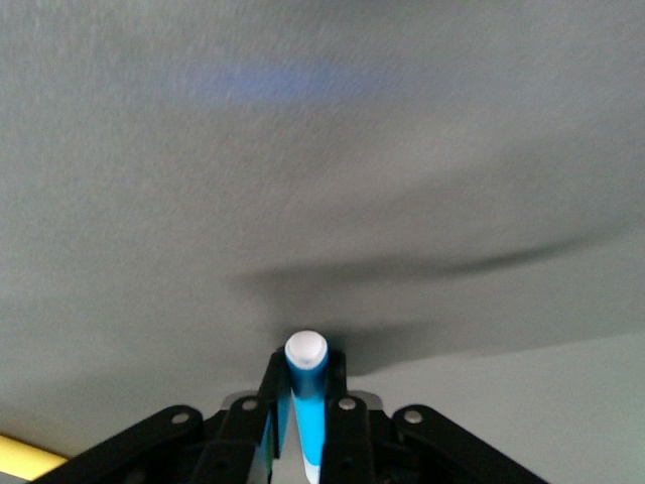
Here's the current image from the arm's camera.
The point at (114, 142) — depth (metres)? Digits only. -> 0.09
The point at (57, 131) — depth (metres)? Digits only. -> 0.09
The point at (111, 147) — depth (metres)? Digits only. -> 0.10
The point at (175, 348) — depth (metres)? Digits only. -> 0.15
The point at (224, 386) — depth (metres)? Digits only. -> 0.17
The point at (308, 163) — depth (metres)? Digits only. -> 0.10
